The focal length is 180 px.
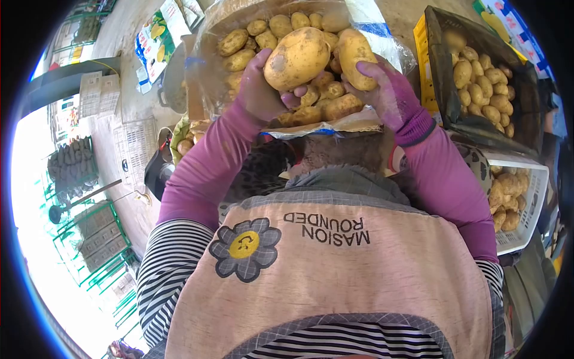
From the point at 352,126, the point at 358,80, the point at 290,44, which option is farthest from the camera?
the point at 352,126

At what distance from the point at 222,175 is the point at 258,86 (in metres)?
0.15

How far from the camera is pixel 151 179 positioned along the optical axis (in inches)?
31.96

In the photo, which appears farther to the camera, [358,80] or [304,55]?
[358,80]

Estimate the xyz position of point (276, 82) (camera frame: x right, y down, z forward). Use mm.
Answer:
(-23, -142, 232)

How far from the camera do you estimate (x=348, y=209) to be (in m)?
0.19

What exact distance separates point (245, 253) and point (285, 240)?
0.120ft

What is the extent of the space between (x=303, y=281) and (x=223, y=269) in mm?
66

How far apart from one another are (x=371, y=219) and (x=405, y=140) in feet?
0.44

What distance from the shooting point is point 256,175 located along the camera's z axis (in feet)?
1.50

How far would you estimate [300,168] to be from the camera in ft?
2.51

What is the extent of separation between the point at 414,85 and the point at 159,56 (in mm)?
1341

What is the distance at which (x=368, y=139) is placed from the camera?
0.64 metres

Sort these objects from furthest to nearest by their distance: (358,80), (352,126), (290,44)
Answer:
(352,126) → (358,80) → (290,44)

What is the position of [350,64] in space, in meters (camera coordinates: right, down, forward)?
(0.083, -0.172, 0.217)

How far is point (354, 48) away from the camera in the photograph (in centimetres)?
19.4

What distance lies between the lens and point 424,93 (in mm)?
472

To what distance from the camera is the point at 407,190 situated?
0.34m

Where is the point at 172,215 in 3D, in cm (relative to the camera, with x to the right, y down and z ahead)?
(-18.6, 5.0, 23.6)

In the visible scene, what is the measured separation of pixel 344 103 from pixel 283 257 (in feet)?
1.21

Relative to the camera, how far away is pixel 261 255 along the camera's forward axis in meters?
0.15

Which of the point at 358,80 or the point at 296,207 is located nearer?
the point at 296,207
